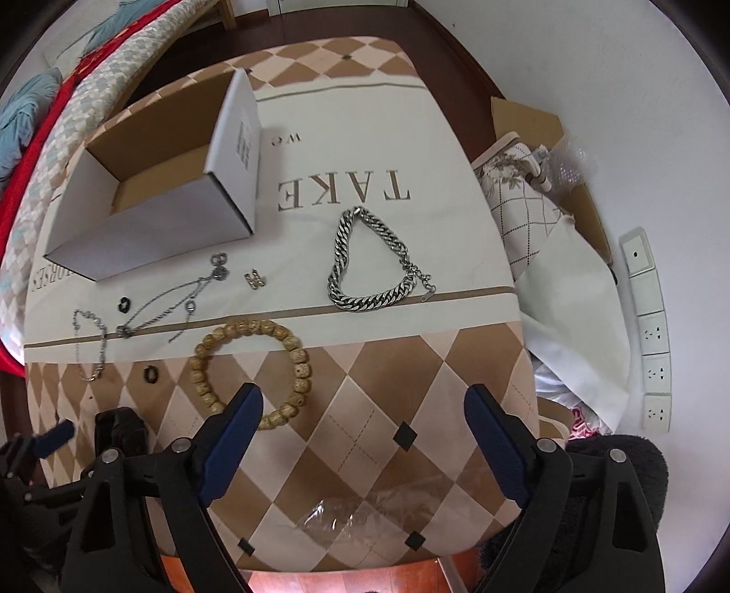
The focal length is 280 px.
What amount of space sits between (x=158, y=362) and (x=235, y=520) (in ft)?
0.418

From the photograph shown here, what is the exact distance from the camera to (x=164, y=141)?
0.581ft

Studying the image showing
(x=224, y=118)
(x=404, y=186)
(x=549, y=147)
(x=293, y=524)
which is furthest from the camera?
(x=549, y=147)

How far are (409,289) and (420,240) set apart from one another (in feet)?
0.121

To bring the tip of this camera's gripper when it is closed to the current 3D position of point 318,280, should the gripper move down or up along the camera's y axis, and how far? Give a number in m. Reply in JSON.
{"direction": "up", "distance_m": 0.055}

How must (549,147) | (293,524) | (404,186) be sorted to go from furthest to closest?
(549,147) > (404,186) > (293,524)

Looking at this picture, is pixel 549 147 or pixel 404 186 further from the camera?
pixel 549 147

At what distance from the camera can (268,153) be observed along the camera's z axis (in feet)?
0.653

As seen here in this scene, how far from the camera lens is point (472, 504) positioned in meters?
0.149

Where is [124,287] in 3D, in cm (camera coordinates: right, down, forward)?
(-20.1, -1.9, 17.4)

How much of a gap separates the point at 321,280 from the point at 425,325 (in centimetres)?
7.2

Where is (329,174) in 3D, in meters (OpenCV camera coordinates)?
(-0.025, -0.103, 0.194)

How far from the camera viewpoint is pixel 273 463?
15.4 centimetres

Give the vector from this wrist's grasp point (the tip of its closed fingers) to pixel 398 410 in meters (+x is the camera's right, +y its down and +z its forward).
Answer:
(0.020, 0.024, 0.033)

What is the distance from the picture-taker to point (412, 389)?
0.542 ft

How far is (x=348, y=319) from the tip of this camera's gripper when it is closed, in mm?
54

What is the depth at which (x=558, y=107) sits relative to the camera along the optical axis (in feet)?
1.592

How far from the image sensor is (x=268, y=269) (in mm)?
179

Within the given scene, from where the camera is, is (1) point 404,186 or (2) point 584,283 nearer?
(1) point 404,186

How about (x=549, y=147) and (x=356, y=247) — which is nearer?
(x=356, y=247)

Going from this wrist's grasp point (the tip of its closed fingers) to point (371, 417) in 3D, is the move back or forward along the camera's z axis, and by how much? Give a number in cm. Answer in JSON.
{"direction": "forward", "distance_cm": 3.2}

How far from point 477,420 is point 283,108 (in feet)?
0.946

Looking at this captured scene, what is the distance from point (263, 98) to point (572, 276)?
57.8cm

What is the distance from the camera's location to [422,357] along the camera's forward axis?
169 mm

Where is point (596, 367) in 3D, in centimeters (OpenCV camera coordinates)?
(44.0, 10.8, 38.5)

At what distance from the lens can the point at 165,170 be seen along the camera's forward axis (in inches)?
7.73

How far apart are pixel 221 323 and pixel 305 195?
108mm
